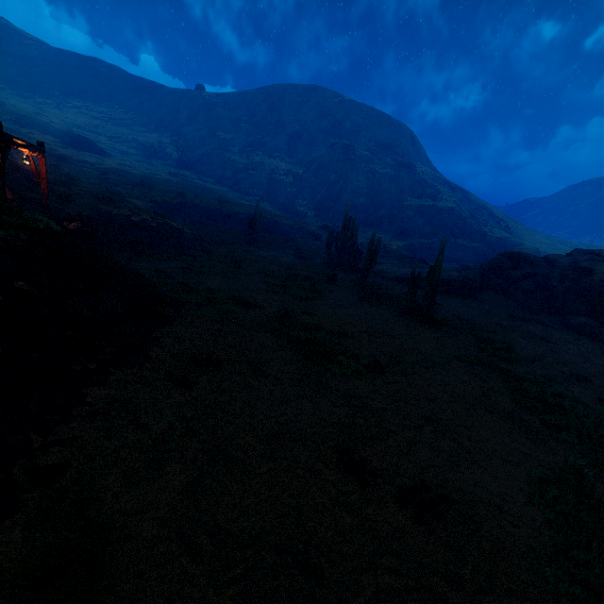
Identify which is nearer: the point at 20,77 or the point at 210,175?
the point at 210,175

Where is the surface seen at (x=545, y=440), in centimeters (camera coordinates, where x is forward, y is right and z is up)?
(652, 525, -298)

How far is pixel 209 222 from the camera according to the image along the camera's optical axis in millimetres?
33719

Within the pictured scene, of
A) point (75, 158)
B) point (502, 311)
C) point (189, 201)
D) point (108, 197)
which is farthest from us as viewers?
point (75, 158)

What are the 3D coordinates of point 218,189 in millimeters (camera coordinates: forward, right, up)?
(57312, -15850, 21403)

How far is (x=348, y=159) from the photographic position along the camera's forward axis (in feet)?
217

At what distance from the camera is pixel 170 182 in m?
45.1

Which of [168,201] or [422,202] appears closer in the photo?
[168,201]

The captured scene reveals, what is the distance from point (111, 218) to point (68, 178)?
23.0 ft

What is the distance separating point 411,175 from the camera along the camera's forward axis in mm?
65438

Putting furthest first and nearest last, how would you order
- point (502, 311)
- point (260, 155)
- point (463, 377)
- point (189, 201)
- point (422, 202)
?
1. point (260, 155)
2. point (422, 202)
3. point (189, 201)
4. point (502, 311)
5. point (463, 377)

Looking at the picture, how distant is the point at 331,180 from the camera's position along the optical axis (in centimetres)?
6281

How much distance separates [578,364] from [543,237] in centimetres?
8664

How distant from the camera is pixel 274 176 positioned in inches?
2504

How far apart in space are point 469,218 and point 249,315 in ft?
198

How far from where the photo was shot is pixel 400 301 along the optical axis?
679 inches

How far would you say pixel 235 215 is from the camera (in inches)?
1467

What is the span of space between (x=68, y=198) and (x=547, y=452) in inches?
971

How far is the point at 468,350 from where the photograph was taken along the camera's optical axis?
11.3 metres

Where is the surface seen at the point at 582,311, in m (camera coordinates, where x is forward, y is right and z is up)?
(17.95, 16.69, -0.59)

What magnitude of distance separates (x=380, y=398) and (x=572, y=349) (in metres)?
11.7

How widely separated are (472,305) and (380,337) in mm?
11379
